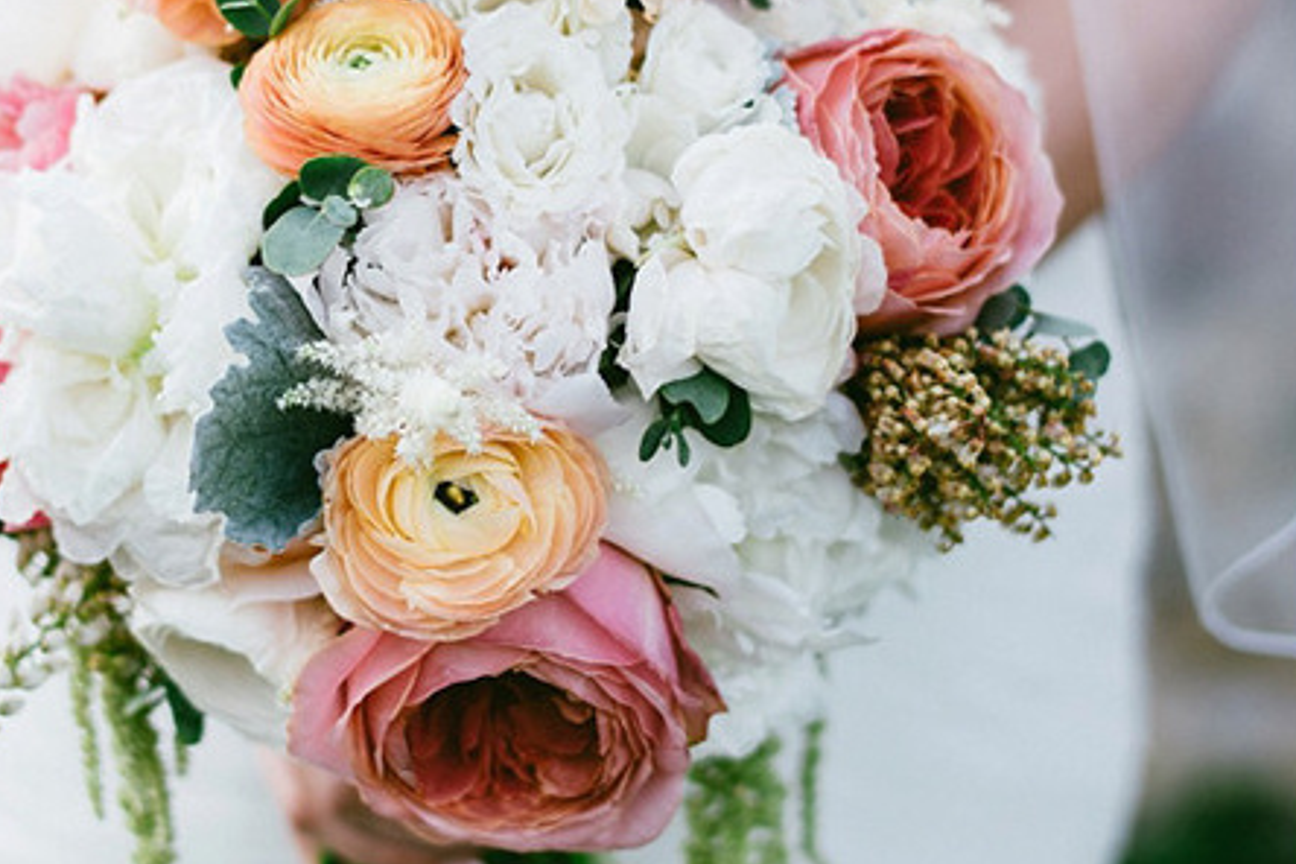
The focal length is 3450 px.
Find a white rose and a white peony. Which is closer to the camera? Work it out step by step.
White rose: pixel (1, 30), depth: about 91.8 cm
White peony: pixel (115, 313), depth: about 83.2 cm
Compare the depths: 83.2 < 91.8
Closer to the camera: white peony
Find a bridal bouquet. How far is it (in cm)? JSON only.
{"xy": [462, 334], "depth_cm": 82.7}
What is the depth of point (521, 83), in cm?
85.2
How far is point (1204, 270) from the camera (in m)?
1.09
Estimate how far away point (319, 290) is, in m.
0.84
